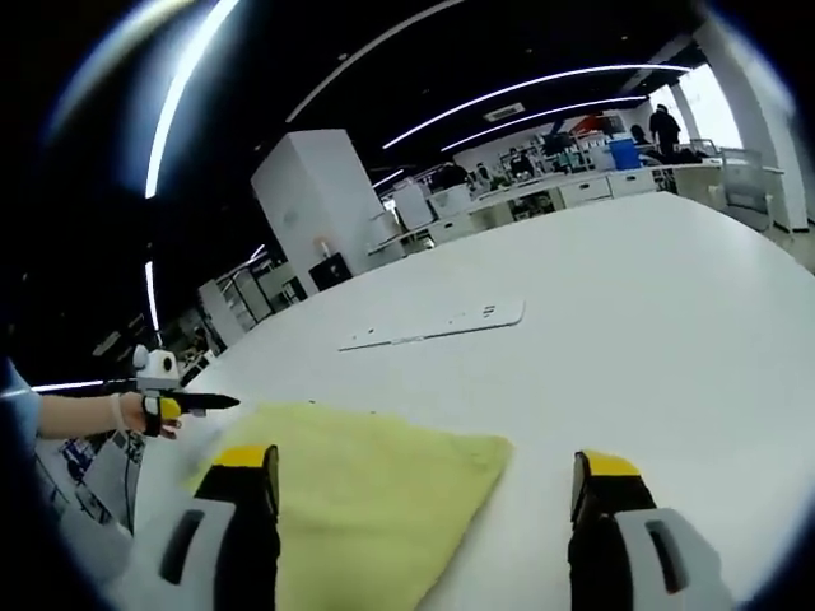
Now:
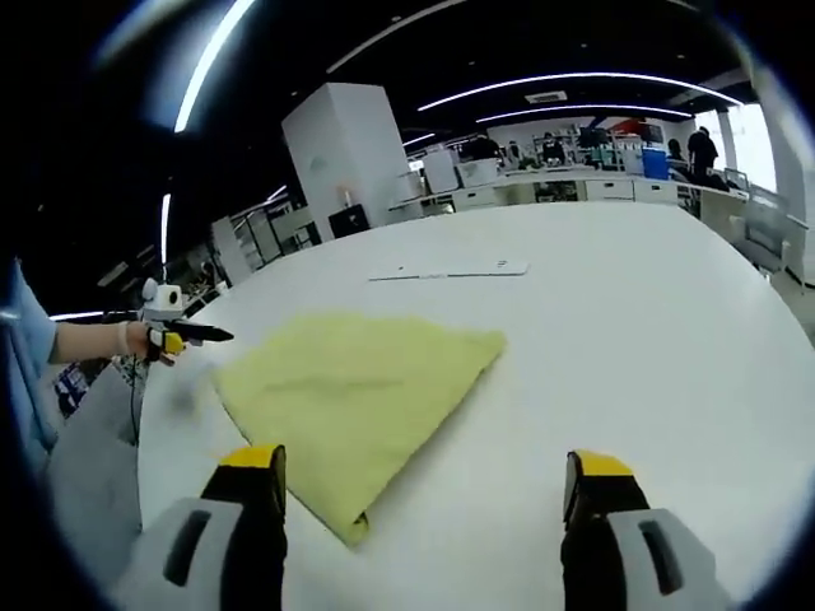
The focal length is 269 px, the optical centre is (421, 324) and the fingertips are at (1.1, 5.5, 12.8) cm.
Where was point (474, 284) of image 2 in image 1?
[461, 343]
